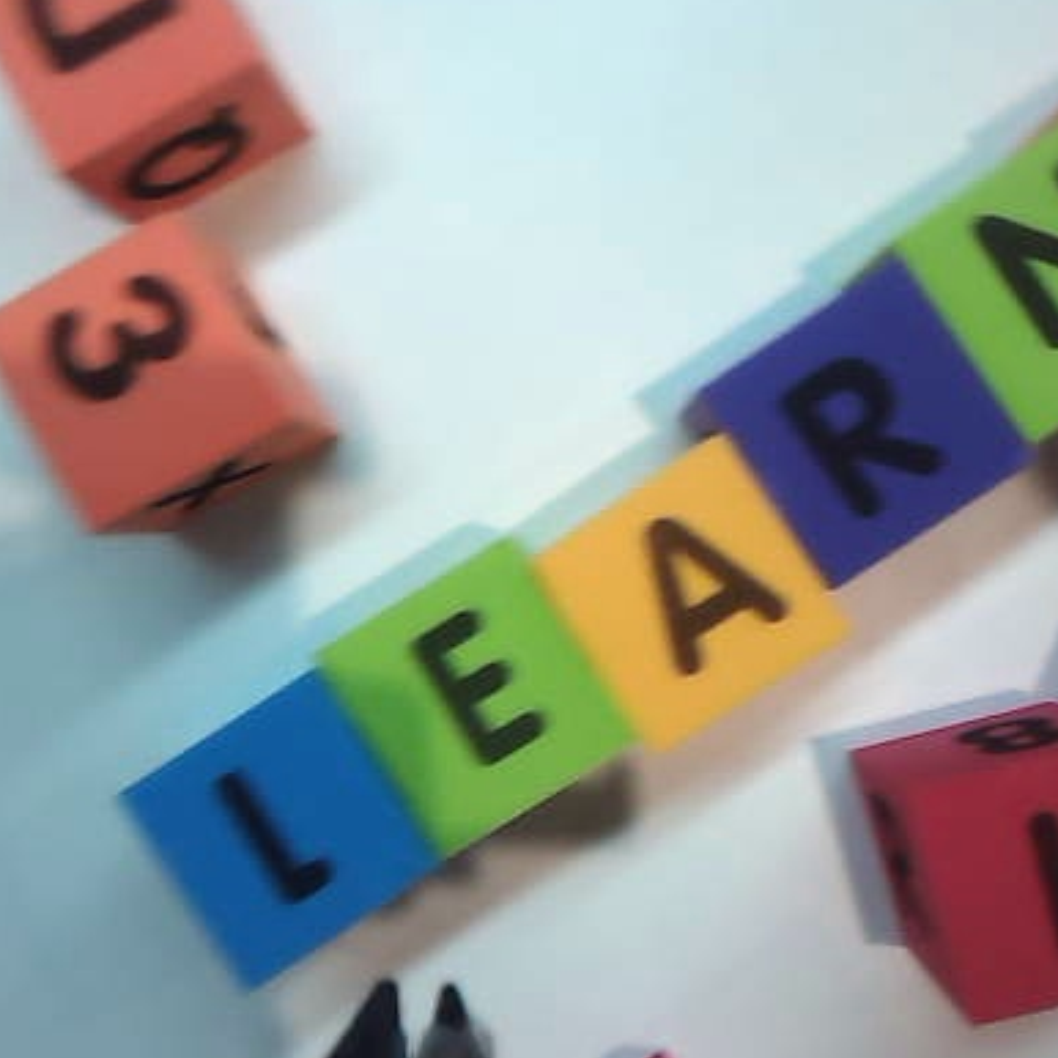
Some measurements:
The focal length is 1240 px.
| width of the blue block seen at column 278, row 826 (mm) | 48 |
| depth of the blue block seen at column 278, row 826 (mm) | 260 |
